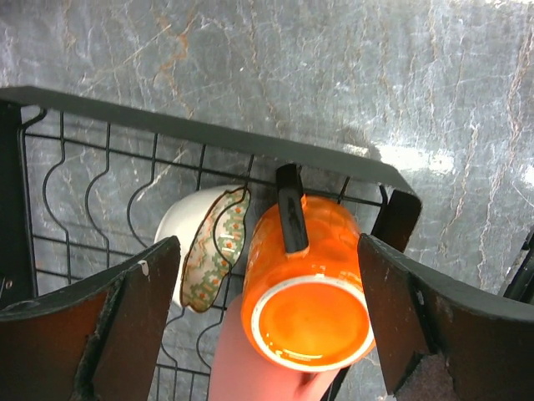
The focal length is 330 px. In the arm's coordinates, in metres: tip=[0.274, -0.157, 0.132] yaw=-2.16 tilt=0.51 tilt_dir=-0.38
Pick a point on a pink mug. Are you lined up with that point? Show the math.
Pink mug: pixel (244, 376)
Spot straight below the gripper: (277, 206)
Gap right in the image ≈ -0.017 m
Gap up in the image ≈ -0.100 m
Image right, in the arm's axes = (cos(yaw), sin(yaw)) = (cos(-2.16), sin(-2.16)) = (-0.556, -0.831)
Image up, in the arm's axes = (-sin(yaw), cos(yaw)) = (0.831, -0.556)
Move = gap right × image right + gap up × image up = -0.017 × (-0.556, -0.831) + (-0.100) × (0.831, -0.556) = (-0.074, 0.070) m
New position = tip + move = (0.274, -0.157) + (-0.074, 0.070) = (0.200, -0.087) m
Length of the move = √((-0.074)² + 0.070²) = 0.102 m
Lined up (within 0.02 m)? 0.102 ≥ 0.02, so no
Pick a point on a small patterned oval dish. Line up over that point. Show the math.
Small patterned oval dish: pixel (212, 255)
Spot straight below the gripper: (277, 206)
Gap right in the image ≈ -0.061 m
Gap up in the image ≈ -0.074 m
Image right, in the arm's axes = (cos(yaw), sin(yaw)) = (cos(-2.16), sin(-2.16)) = (-0.556, -0.831)
Image up, in the arm's axes = (-sin(yaw), cos(yaw)) = (0.831, -0.556)
Move = gap right × image right + gap up × image up = -0.061 × (-0.556, -0.831) + (-0.074) × (0.831, -0.556) = (-0.028, 0.092) m
New position = tip + move = (0.274, -0.157) + (-0.028, 0.092) = (0.246, -0.065) m
Length of the move = √((-0.028)² + 0.092²) = 0.096 m
Lined up already (within 0.02 m)? 0.096 ≥ 0.02, so no
